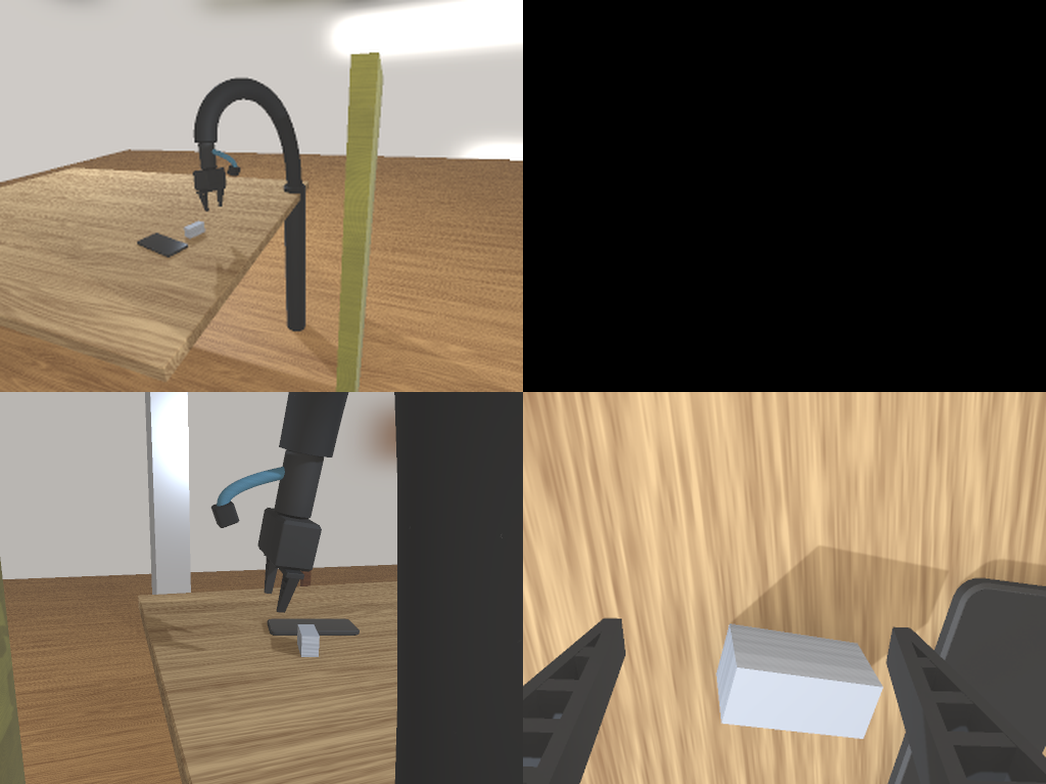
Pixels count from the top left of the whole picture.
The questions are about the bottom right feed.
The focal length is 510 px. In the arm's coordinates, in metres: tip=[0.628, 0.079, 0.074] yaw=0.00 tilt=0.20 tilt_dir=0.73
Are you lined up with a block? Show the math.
Block: at (795, 682)
Where the gripper would land: (728, 526)
Offset right in the picture ≈ 0.023 m
Offset up in the picture ≈ -0.048 m
Picture right, in the arm's axes = (cos(yaw), sin(yaw)) = (cos(0.00), sin(0.00)) = (1.000, 0.000)
Picture up, in the arm's axes = (-sin(yaw), cos(yaw)) = (0.000, 1.000)
Move = offset right × picture right + offset up × picture up = 0.023 × (1.000, 0.000) + (-0.048) × (0.000, 1.000) = (0.023, -0.048) m
Goal = tip + move = (0.628, 0.079) + (0.023, -0.048) = (0.651, 0.031) m
Distance to move = √(0.023² + (-0.048)²) = 0.053 m
Lined up (within 0.02 m)? 0.053 ≥ 0.02, so no
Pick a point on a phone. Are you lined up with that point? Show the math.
Phone: at (1008, 667)
Where the gripper would land: (728, 526)
Offset right in the picture ≈ 0.120 m
Offset up in the picture ≈ -0.062 m
Picture right, in the arm's axes = (cos(yaw), sin(yaw)) = (cos(0.00), sin(0.00)) = (1.000, 0.000)
Picture up, in the arm's axes = (-sin(yaw), cos(yaw)) = (0.000, 1.000)
Move = offset right × picture right + offset up × picture up = 0.120 × (1.000, 0.000) + (-0.062) × (0.000, 1.000) = (0.120, -0.062) m
Goal = tip + move = (0.628, 0.079) + (0.120, -0.062) = (0.748, 0.017) m
Distance to move = √(0.120² + (-0.062)²) = 0.135 m
Lined up (within 0.02 m)? 0.135 ≥ 0.02, so no
